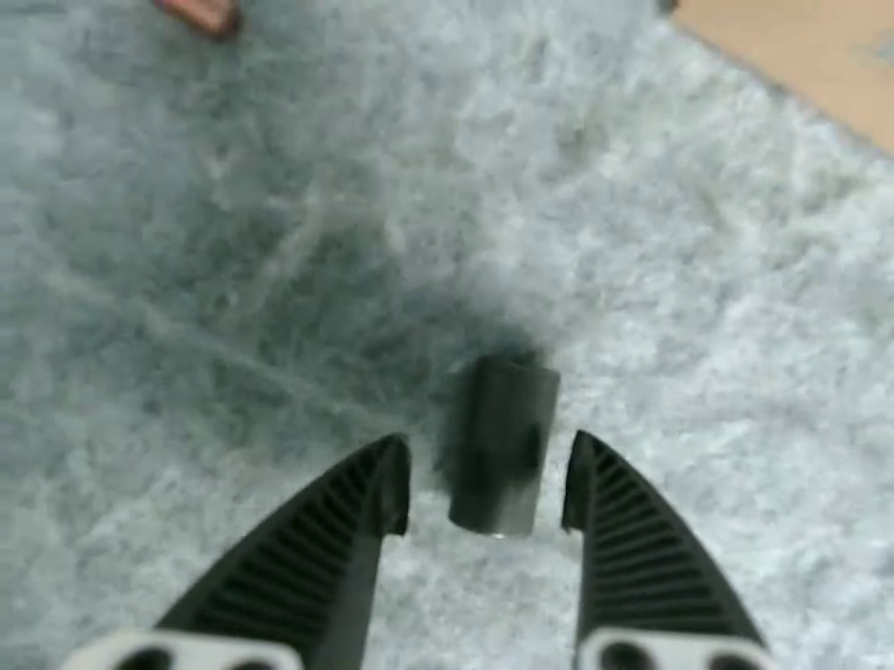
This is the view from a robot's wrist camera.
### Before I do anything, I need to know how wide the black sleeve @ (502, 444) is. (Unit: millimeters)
18 mm

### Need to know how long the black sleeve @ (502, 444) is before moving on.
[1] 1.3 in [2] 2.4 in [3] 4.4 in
1

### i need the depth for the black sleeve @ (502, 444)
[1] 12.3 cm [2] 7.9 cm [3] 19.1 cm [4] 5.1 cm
1

